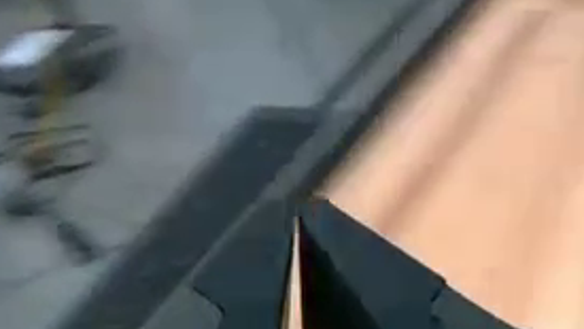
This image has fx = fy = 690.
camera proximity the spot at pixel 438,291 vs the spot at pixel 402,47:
spot at pixel 438,291
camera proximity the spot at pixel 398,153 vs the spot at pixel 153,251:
spot at pixel 398,153
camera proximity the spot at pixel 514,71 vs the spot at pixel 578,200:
spot at pixel 578,200
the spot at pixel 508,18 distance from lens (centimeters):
69.3
